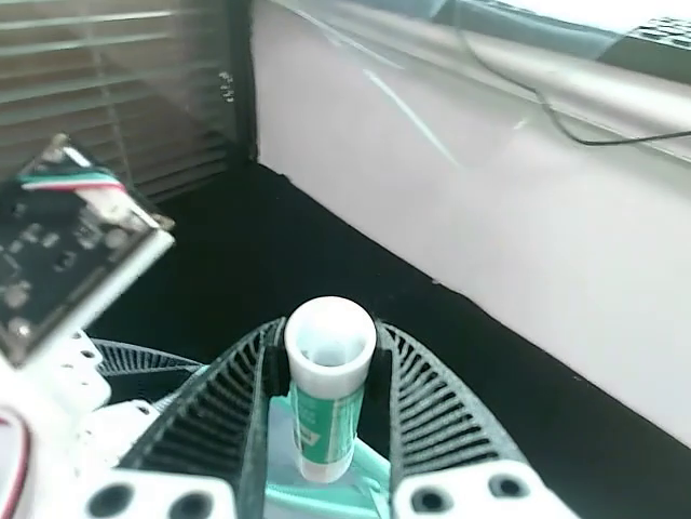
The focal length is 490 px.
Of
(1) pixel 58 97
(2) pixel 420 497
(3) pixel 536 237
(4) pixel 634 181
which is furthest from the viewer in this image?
(1) pixel 58 97

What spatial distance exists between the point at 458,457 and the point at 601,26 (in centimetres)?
33.6

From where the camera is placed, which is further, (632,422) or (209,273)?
(209,273)

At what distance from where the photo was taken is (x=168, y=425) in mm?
90

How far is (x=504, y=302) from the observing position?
1.701 ft

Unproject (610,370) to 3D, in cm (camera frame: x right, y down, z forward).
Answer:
(23.5, 10.3, 45.7)

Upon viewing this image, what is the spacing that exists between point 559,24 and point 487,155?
0.402ft

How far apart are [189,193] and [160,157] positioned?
0.207ft

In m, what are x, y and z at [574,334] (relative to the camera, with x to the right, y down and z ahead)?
(0.207, 0.071, 0.467)

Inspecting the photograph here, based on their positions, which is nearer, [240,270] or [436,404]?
[436,404]

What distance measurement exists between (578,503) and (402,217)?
33.3 cm

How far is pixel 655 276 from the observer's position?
37.5 centimetres

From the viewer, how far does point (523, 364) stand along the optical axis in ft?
1.651

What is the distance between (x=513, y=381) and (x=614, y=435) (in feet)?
0.322

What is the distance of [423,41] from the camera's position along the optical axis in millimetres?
390

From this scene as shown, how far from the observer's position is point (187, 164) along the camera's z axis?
0.728 m

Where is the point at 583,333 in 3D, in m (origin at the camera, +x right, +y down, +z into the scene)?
(0.211, 0.069, 0.459)

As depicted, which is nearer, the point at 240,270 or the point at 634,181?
the point at 634,181

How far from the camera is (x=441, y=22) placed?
379 mm

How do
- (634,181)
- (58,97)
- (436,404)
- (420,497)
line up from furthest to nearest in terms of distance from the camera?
(58,97)
(634,181)
(436,404)
(420,497)

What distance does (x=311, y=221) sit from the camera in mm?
669

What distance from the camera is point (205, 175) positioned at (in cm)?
74.5

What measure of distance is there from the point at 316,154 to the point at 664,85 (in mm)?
428
